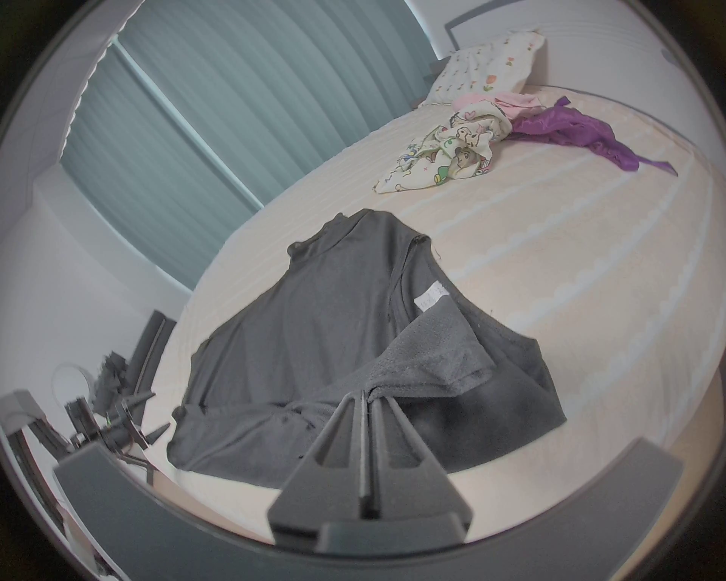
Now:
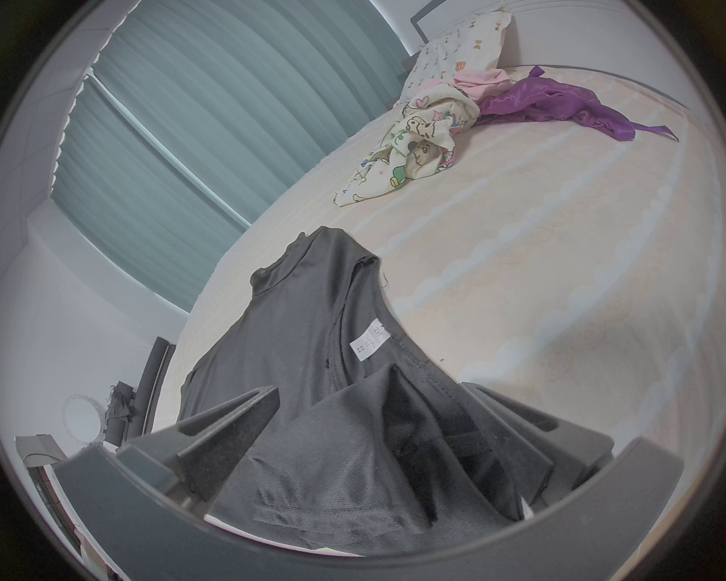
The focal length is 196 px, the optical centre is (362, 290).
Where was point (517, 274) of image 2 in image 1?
[541, 257]
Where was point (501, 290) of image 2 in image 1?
[530, 267]
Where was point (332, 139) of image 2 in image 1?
[354, 132]
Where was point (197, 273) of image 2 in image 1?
[202, 249]
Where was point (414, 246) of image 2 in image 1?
[461, 231]
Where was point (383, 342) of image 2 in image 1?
[443, 298]
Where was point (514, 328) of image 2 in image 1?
[541, 291]
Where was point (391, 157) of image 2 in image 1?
[437, 156]
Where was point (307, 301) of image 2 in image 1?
[359, 269]
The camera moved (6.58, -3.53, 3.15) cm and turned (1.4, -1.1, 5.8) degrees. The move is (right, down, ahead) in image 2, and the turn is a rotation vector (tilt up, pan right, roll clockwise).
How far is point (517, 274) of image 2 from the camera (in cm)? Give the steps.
In image 1: (541, 257)
Lens distortion: too large to triangulate
Depth by eye ≈ 11.7 cm
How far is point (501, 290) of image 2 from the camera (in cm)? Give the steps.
In image 1: (530, 267)
Lens distortion: too large to triangulate
Depth by eye ≈ 11.8 cm
